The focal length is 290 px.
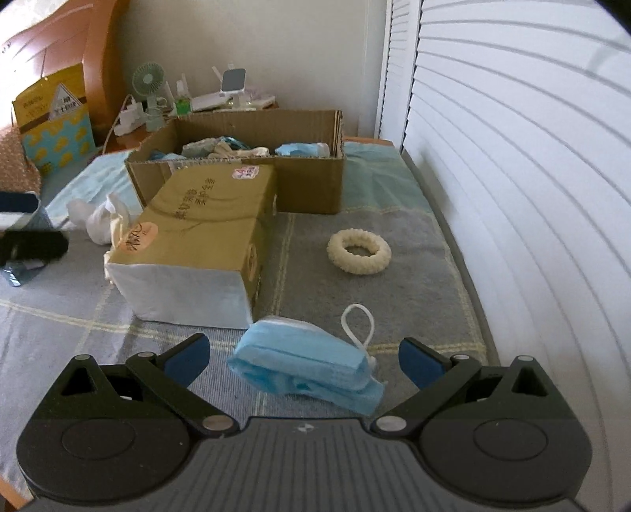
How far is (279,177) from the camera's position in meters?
0.251

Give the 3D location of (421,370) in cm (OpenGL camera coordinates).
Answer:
(4.4, -3.9, -10.3)

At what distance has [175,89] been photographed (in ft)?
2.621

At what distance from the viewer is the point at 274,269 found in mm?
228

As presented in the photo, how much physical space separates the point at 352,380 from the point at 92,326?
0.664ft

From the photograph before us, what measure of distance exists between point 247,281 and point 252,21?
3.047 ft

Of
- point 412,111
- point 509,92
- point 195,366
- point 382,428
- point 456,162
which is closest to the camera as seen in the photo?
point 382,428

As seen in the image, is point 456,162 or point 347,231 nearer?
point 347,231

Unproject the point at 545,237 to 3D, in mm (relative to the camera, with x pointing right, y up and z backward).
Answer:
(149, 20, -137)

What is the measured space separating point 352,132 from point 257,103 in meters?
0.353

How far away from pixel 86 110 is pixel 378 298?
0.974 metres

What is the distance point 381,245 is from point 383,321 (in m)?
0.058

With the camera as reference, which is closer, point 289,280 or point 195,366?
point 195,366

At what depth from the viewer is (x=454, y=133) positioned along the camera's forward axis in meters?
0.263

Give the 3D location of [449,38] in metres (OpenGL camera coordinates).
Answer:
(0.165, 0.268, -0.228)

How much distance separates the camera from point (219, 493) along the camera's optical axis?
0.035m

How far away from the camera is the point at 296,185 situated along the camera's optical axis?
10.15 inches

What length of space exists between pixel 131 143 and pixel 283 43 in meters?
0.545

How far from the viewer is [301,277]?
22.2 cm

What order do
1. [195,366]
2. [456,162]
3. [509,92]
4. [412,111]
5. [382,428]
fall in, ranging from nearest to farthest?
[382,428] < [195,366] < [509,92] < [456,162] < [412,111]

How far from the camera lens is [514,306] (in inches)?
6.68

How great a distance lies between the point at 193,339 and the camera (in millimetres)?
114
